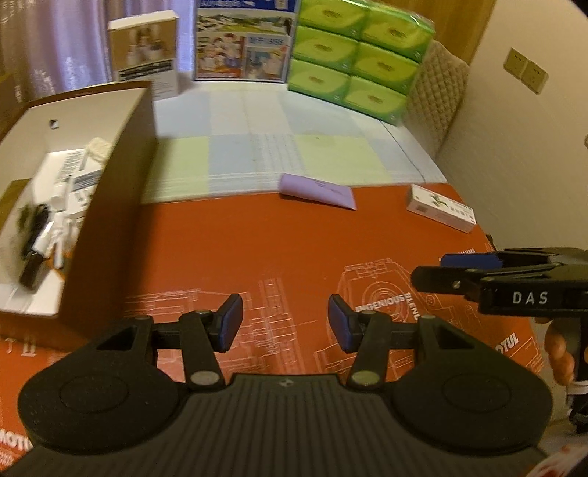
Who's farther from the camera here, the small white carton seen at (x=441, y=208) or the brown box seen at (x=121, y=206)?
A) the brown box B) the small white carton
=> B)
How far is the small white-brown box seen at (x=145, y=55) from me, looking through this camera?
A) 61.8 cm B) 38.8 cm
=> B)
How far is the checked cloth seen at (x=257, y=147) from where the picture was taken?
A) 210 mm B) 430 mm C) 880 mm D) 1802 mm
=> B)
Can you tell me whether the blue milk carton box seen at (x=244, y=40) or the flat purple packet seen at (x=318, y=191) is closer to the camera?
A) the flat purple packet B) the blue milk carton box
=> A)
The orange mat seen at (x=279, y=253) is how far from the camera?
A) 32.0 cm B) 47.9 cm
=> A)
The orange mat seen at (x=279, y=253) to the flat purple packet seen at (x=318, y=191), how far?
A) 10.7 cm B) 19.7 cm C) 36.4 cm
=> A)
